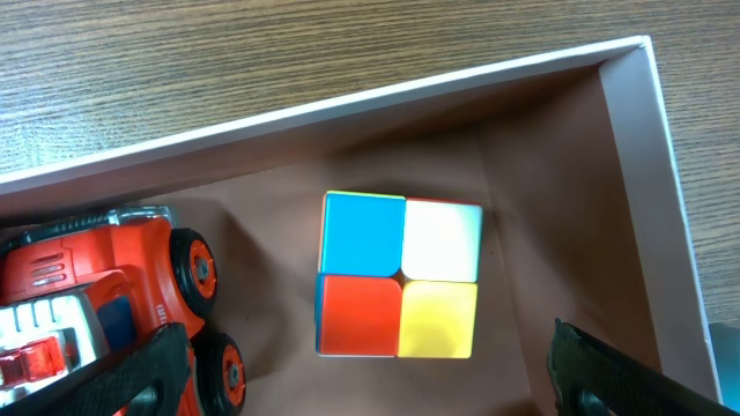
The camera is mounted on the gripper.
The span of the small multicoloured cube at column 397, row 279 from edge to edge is 0.050 metres.
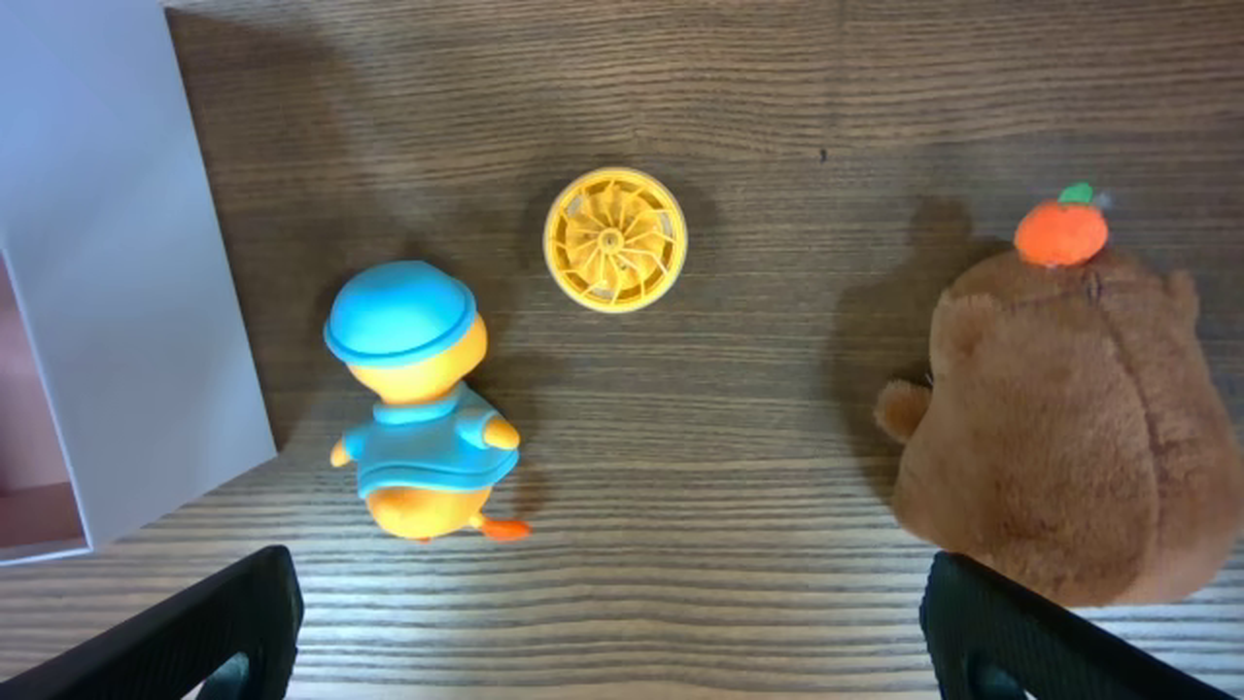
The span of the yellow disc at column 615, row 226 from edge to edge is 0.050 metres.
